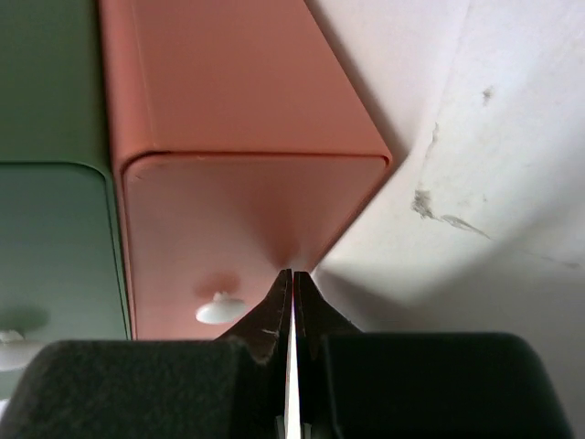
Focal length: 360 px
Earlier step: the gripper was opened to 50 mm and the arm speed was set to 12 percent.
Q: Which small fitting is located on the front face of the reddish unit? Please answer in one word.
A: Knob
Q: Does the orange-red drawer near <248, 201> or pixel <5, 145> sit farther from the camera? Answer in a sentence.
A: The orange-red drawer near <248, 201>, it's more distant.
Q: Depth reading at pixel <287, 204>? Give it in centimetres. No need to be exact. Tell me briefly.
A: Roughly 10 cm from the viewpoint.
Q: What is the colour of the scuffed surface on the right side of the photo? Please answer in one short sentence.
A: The scuffed surface is white.
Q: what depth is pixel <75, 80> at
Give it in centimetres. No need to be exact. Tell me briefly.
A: Roughly 8 cm.
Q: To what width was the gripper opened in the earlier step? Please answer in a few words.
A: It was 50 mm.
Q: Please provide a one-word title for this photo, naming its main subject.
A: Drawers
